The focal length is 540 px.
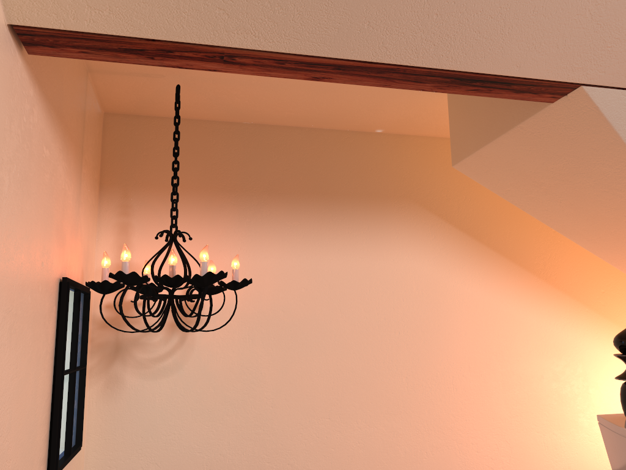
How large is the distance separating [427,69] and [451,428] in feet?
6.21

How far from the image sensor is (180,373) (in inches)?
97.2

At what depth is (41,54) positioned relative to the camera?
137 cm

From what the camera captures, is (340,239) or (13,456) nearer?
(13,456)

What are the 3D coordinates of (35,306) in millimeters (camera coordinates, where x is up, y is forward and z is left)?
(-139, 1517, 778)

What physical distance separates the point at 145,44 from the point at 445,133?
1965 millimetres

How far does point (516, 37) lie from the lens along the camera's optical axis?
143 cm

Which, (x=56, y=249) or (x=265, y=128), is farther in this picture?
(x=265, y=128)

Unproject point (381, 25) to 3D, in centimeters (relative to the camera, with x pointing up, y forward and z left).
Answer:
(58, 136, -17)

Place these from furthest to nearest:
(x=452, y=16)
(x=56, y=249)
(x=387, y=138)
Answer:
(x=387, y=138) > (x=56, y=249) > (x=452, y=16)

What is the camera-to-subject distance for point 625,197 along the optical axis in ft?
6.35

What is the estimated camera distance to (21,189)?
1.37 meters

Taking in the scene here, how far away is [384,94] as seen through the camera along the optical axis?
8.05 feet

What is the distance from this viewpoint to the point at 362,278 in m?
2.73

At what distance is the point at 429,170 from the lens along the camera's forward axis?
9.60 feet

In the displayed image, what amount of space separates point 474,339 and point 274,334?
3.43 ft

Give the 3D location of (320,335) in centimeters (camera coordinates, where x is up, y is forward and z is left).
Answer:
(-38, 264, -3)

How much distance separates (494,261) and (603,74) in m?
1.47

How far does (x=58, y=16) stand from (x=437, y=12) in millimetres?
903

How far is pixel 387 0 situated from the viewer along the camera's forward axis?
1317 mm

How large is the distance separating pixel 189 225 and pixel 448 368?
148 centimetres

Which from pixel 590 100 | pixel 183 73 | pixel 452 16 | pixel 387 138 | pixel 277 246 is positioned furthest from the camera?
pixel 387 138

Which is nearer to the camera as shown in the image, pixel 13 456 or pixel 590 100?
pixel 13 456
